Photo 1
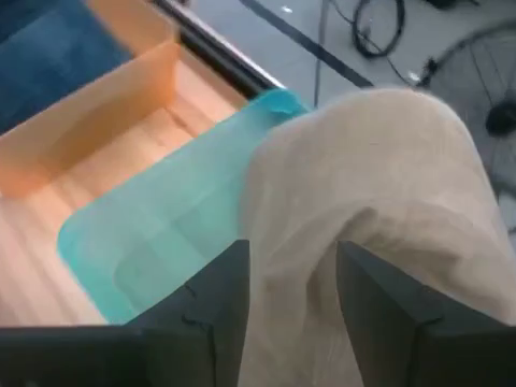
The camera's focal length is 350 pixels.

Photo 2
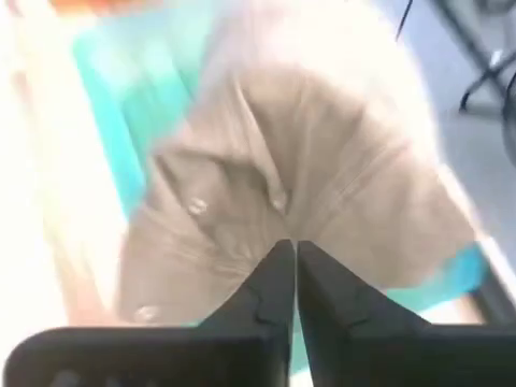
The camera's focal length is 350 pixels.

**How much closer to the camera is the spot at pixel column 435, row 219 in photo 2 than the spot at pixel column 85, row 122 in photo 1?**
8.9 cm

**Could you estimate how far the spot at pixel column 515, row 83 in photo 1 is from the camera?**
About 104.8 cm

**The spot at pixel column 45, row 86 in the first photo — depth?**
About 25.3 cm

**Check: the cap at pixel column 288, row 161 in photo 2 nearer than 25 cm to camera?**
Yes

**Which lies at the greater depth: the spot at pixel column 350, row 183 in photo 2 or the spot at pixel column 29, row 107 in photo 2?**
The spot at pixel column 29, row 107 in photo 2

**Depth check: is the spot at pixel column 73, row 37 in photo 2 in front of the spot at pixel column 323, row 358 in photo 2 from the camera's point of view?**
No

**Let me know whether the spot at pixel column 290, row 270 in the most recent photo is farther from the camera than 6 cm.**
Yes

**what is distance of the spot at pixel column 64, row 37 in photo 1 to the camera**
About 26.6 cm

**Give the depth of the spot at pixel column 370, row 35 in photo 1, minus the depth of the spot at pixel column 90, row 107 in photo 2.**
137.1 cm

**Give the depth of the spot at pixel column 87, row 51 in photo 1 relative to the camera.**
About 27.1 cm

